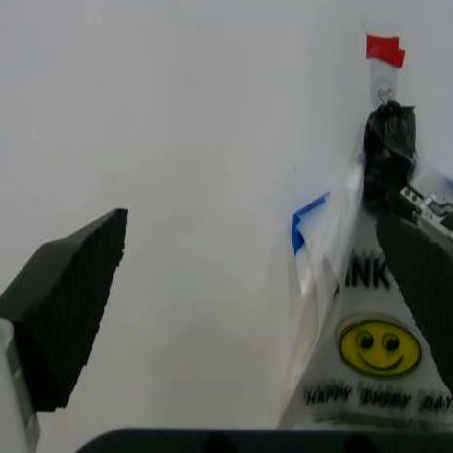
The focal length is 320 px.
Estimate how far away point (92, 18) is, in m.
0.427
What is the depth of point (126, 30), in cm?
43.1
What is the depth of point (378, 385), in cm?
46.1
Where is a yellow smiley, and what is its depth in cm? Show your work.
Position in the image: (381, 349)
Edges: (339, 346), (419, 346)
Apparent size = 419 - 339 = 80 px
True size ≈ 10.9 cm
Distance = focal length · true size / apparent size = 320 · 10.9 / 80 = 43.6 cm
